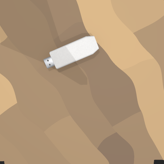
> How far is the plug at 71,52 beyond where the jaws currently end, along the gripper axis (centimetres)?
5
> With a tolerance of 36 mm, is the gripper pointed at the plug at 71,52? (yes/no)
No
